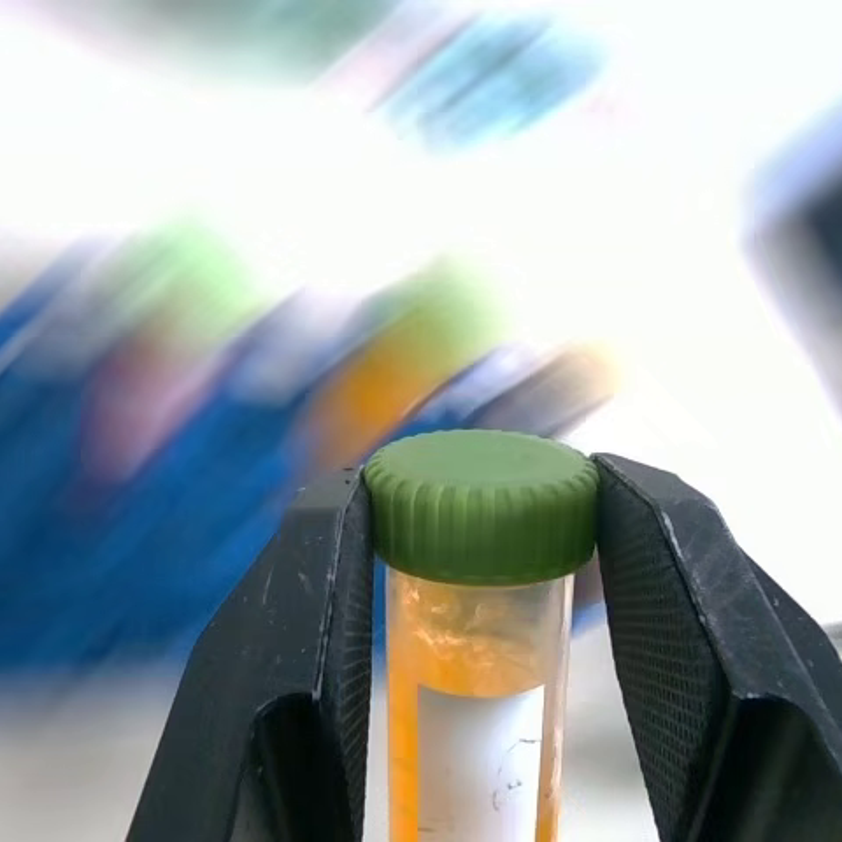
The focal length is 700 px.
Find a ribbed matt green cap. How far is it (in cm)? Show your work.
Pixel: (478, 507)
Opposite edges: (372, 507), (595, 507)
Span in the image = 595 - 372 = 223 px
Actual span: about 2.9 cm
Distance from the camera = focal length * actual span / span in the image = 700 * 2.9 / 223 = 9.1 cm
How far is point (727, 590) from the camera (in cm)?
6.4
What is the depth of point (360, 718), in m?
0.078
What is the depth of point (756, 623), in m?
0.062
